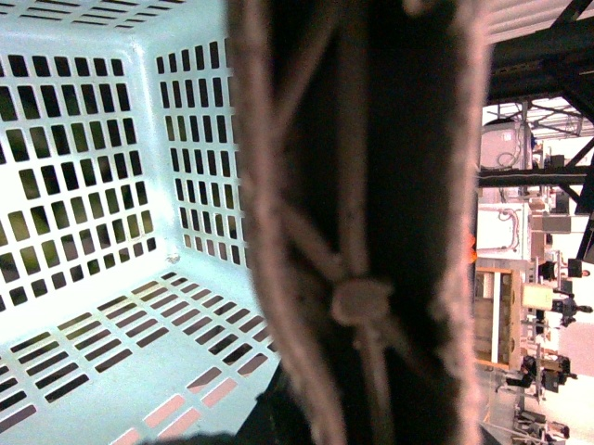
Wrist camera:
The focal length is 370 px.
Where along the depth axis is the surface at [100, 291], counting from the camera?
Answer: Roughly 30.1 cm
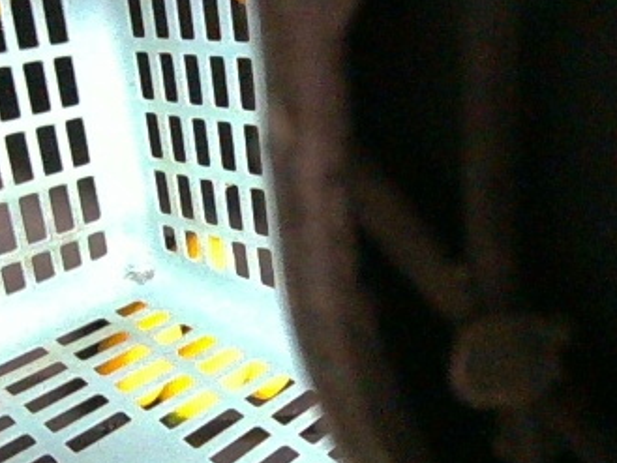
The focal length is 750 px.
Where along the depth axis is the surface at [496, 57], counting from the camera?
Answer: Roughly 5.8 cm
